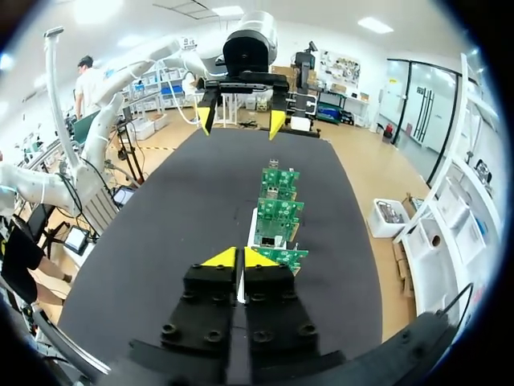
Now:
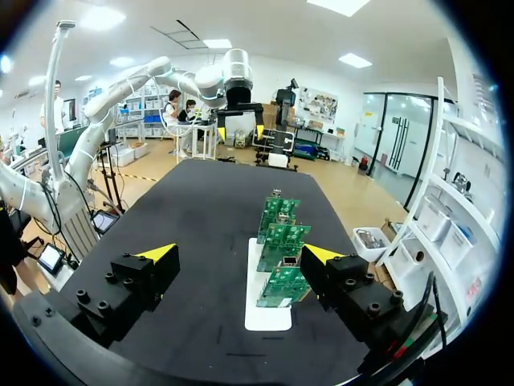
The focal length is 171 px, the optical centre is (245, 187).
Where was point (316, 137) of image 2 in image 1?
[340, 100]
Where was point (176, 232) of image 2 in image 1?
[185, 203]
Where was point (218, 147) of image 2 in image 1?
[239, 112]
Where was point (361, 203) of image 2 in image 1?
[383, 173]
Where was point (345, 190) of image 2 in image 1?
[369, 157]
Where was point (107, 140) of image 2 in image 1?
[123, 118]
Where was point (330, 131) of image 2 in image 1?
[354, 95]
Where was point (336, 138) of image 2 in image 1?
[360, 103]
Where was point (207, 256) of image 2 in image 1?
[211, 226]
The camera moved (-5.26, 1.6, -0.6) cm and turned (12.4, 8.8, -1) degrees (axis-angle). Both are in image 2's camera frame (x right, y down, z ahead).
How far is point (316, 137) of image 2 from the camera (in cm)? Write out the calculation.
Same point in image 1: (340, 100)
Lens distortion: too large to triangulate
Depth ≈ 413.6 cm
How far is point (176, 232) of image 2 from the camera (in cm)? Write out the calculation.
Same point in image 1: (185, 203)
Lens distortion: too large to triangulate
Depth ≈ 39.2 cm
